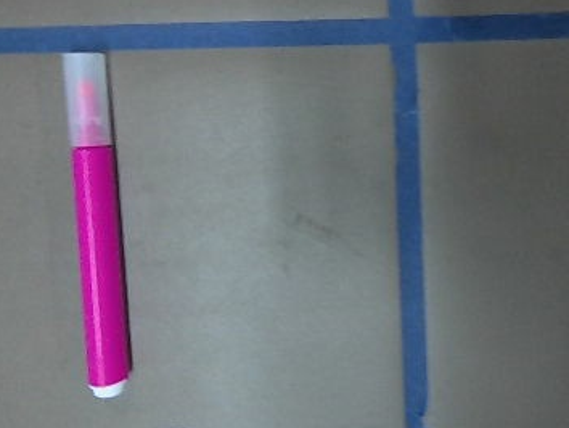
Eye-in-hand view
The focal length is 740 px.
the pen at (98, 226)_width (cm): 1.5
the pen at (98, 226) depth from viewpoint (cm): 28.2
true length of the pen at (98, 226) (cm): 13.4
